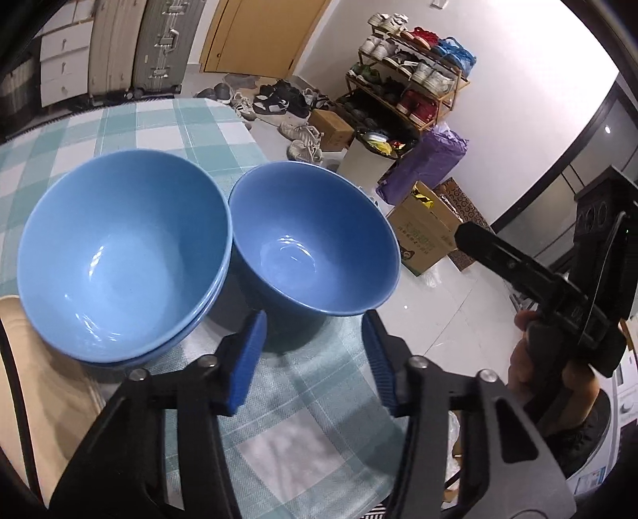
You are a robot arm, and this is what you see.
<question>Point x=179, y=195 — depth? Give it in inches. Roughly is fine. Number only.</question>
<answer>8</answer>
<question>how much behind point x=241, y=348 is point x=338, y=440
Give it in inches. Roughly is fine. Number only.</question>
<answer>4</answer>
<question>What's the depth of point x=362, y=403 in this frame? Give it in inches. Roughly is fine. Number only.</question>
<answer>9</answer>
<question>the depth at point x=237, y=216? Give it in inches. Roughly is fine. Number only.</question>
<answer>8</answer>
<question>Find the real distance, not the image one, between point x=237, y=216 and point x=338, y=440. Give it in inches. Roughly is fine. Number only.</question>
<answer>10</answer>
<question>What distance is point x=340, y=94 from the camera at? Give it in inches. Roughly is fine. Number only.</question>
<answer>74</answer>
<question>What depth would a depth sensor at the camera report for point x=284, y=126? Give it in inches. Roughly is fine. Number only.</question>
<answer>55</answer>
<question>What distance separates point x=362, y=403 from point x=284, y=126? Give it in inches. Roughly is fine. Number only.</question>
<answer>60</answer>
